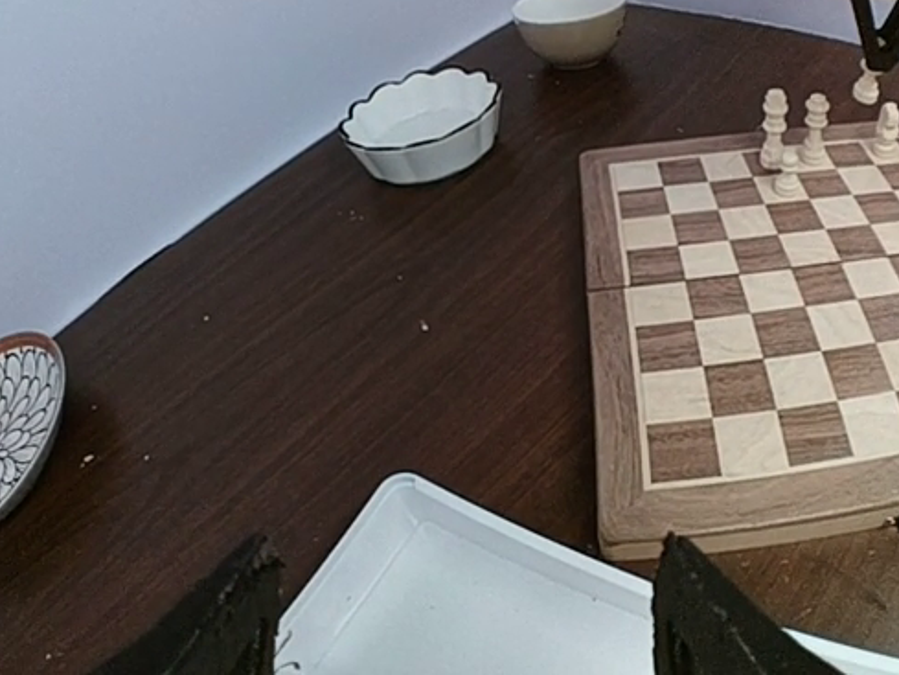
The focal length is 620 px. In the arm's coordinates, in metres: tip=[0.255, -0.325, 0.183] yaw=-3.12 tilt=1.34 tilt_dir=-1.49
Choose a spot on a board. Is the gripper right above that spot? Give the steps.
Board: pixel (815, 357)
Spot straight below the gripper: below the picture
Gap right in the picture ≈ 0.138 m
Gap up in the picture ≈ 0.136 m
Picture right, in the arm's axes = (cos(yaw), sin(yaw)) = (cos(-3.12), sin(-3.12)) = (-1.000, -0.022)
Picture up, in the arm's axes = (-sin(yaw), cos(yaw)) = (0.022, -1.000)
Move = gap right × picture right + gap up × picture up = 0.138 × (-1.000, -0.022) + 0.136 × (0.022, -1.000) = (-0.135, -0.139) m
New position = tip + move = (0.255, -0.325) + (-0.135, -0.139) = (0.120, -0.464) m
Distance to move = √((-0.135)² + (-0.139)²) = 0.194 m
Lined up (within 0.02 m)? 0.194 ≥ 0.02, so no
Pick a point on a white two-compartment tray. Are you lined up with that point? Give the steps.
White two-compartment tray: pixel (434, 587)
Spot straight below the gripper: below the picture
Gap right in the picture ≈ -0.055 m
Gap up in the picture ≈ 0.062 m
Picture right, in the arm's axes = (cos(yaw), sin(yaw)) = (cos(-3.12), sin(-3.12)) = (-1.000, -0.022)
Picture up, in the arm's axes = (-sin(yaw), cos(yaw)) = (0.022, -1.000)
Move = gap right × picture right + gap up × picture up = -0.055 × (-1.000, -0.022) + 0.062 × (0.022, -1.000) = (0.056, -0.061) m
New position = tip + move = (0.255, -0.325) + (0.056, -0.061) = (0.311, -0.386) m
Distance to move = √(0.056² + (-0.061)²) = 0.083 m
Lined up (within 0.02 m)? 0.083 ≥ 0.02, so no
